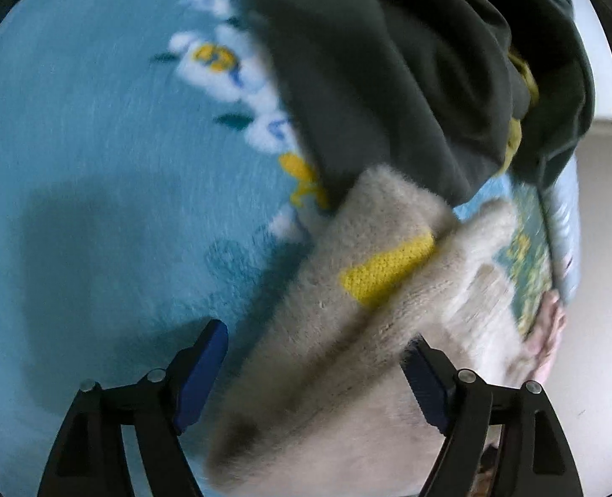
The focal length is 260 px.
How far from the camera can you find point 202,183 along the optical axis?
11.0 centimetres

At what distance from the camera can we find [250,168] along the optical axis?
12.0 centimetres

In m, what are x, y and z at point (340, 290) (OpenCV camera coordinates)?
(0.014, 0.017, 0.101)

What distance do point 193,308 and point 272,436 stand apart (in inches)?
2.83

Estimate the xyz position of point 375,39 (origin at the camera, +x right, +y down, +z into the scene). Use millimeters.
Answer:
(31, -93, 84)

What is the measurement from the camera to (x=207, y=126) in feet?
0.353

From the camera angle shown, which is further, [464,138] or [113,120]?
[464,138]

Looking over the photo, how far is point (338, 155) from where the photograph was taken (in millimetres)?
124

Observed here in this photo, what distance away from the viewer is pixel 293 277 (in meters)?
0.134

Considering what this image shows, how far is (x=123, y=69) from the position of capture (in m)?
0.081

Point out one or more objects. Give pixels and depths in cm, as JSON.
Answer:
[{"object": "floral blanket", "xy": [98, 176], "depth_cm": 8.6}]

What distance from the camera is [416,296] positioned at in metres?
0.095

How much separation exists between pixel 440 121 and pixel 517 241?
0.302 meters

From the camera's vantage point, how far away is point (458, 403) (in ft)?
0.204

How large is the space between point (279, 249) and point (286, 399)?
0.073 m

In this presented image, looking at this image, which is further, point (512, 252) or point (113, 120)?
point (512, 252)

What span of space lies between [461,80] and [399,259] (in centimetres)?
10.6

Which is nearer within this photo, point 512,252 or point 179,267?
point 179,267
